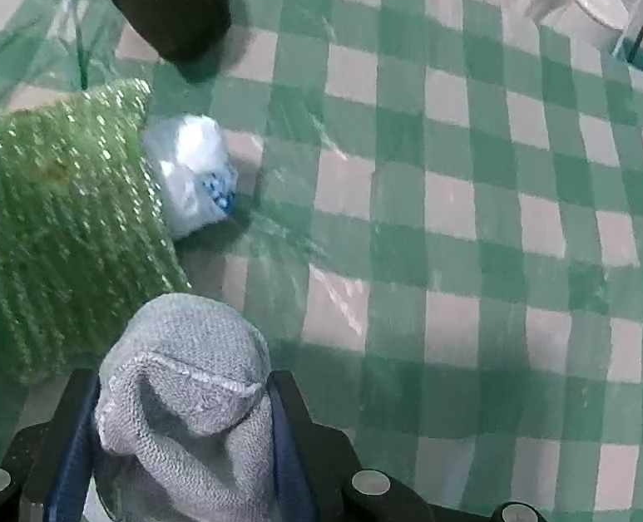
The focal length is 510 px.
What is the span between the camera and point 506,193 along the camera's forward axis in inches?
10.98

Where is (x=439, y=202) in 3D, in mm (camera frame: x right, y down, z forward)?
(63, -30, 267)

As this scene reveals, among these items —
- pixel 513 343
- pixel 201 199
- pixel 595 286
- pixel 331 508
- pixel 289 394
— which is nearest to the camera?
pixel 331 508

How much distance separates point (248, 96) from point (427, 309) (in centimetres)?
14.1

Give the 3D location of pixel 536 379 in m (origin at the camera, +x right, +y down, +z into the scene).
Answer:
(0.114, 0.059, 0.244)

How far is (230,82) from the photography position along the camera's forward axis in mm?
259

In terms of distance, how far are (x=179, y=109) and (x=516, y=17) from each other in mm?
237

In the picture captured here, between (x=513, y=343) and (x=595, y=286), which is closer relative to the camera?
(x=513, y=343)

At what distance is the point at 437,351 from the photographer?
0.781 ft

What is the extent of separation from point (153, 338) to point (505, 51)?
30.3cm

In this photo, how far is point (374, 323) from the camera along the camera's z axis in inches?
9.26

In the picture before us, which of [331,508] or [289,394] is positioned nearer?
[331,508]

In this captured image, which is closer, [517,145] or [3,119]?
[3,119]

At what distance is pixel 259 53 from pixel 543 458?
10.22 inches

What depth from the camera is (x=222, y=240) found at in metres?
0.231

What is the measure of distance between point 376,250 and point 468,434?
9.8 centimetres

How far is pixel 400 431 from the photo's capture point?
0.719 ft

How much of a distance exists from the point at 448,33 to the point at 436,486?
25.5 centimetres

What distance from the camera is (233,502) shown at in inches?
3.46

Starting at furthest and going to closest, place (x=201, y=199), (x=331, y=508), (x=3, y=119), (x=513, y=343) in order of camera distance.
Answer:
(x=513, y=343) → (x=201, y=199) → (x=3, y=119) → (x=331, y=508)

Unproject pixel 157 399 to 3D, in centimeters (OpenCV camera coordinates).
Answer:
(-3.0, 2.6, 9.1)

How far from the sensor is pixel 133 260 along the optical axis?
0.582 feet

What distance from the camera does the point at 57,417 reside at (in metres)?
0.084
